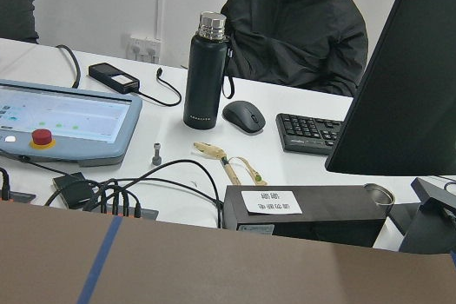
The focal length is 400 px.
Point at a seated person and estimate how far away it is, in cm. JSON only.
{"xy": [299, 16], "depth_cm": 133.3}
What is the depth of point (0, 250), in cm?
38.1
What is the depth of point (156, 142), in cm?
76.2
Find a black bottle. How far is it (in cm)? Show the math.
Pixel: (204, 71)
Opposite edges: (199, 129), (213, 12)
Apparent span = √((213 − 199)² + (129 − 12)²) = 118 px
Real span ≈ 22.9 cm
Distance from the camera = focal length × real span ÷ apparent span = 400 × 22.9 ÷ 118 = 77.6 cm
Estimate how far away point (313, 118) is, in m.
0.93
